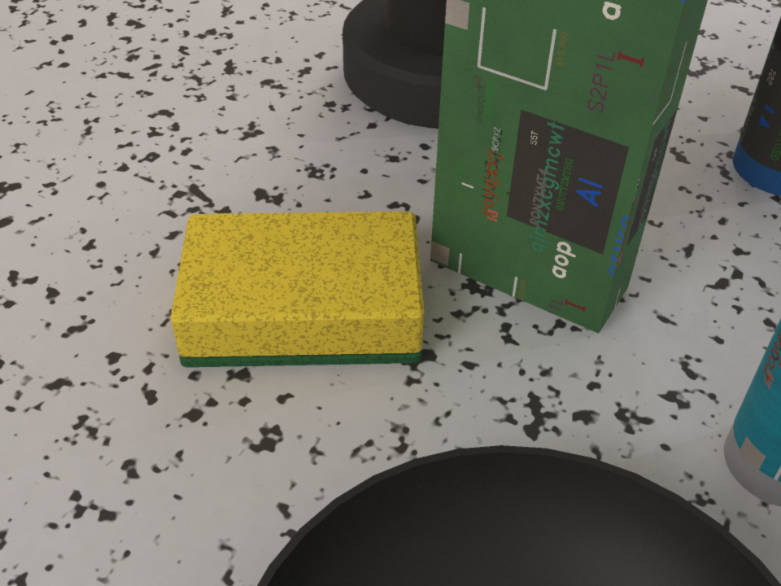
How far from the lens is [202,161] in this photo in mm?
520

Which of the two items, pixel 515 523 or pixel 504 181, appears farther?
pixel 504 181

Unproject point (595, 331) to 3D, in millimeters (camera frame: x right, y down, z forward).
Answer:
(96, 18, 431)

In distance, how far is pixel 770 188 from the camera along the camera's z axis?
0.51m

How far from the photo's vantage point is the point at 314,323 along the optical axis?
396mm

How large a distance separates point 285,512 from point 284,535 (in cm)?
1.0

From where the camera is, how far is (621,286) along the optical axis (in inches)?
17.10

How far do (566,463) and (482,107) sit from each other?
0.15 meters

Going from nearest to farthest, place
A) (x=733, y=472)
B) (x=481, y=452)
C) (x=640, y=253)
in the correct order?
(x=481, y=452) → (x=733, y=472) → (x=640, y=253)

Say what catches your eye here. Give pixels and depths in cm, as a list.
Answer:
- sponge (298, 290): 40.4 cm

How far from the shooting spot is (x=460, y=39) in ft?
1.22

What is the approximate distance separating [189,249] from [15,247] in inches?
4.27

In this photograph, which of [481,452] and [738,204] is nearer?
[481,452]

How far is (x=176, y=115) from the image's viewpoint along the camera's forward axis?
0.55 meters

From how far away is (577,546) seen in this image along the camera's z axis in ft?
1.09

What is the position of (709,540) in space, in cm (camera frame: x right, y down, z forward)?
(10.8, 8.3, 31.2)

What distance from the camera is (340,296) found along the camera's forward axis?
0.40 metres

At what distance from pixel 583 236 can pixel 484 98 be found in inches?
2.90
